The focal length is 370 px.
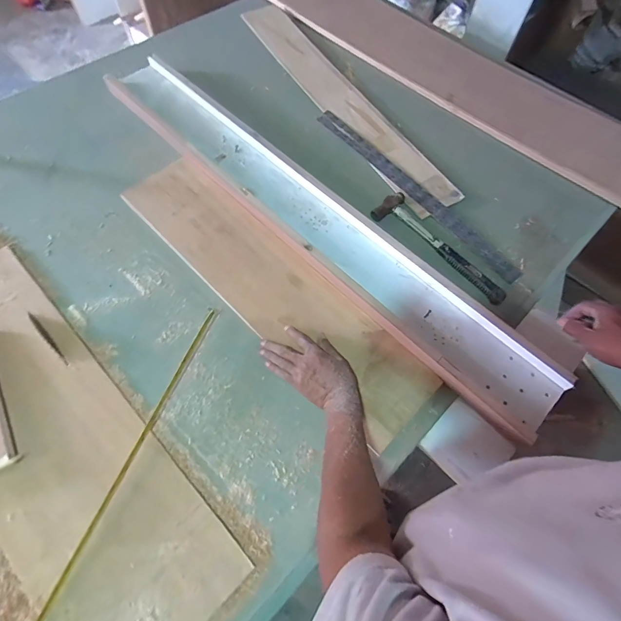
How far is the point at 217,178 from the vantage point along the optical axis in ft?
2.769

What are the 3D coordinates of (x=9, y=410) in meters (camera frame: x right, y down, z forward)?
(-0.467, 0.156, 0.582)

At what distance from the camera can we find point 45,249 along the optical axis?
2.456 ft

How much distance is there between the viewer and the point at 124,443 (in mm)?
586

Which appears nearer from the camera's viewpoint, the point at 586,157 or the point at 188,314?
the point at 188,314

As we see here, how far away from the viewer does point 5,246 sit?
752 millimetres

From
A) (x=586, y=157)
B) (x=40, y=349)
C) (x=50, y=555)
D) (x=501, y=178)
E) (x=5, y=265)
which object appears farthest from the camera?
(x=586, y=157)

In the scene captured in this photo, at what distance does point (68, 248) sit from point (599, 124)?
4.265 feet

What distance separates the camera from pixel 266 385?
0.636 m

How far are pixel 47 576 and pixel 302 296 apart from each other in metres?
0.551

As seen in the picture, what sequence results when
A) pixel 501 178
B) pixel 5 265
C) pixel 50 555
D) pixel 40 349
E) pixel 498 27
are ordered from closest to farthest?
pixel 50 555 → pixel 40 349 → pixel 5 265 → pixel 501 178 → pixel 498 27

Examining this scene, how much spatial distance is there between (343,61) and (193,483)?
1139 millimetres

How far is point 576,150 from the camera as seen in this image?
3.356 feet

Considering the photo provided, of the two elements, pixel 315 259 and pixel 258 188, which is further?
pixel 258 188

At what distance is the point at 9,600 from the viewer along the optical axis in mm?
491

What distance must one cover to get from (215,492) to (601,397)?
5.153 ft

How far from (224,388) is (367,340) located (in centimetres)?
26.2

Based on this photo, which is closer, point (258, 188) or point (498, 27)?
point (258, 188)

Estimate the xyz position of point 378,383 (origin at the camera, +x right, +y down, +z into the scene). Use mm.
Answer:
(116, 124, 638)

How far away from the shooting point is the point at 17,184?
0.818 m

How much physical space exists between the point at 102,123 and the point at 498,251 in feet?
3.230

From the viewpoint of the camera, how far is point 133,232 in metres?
0.776

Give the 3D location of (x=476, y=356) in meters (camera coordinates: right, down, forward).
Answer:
(0.294, 0.081, 0.662)
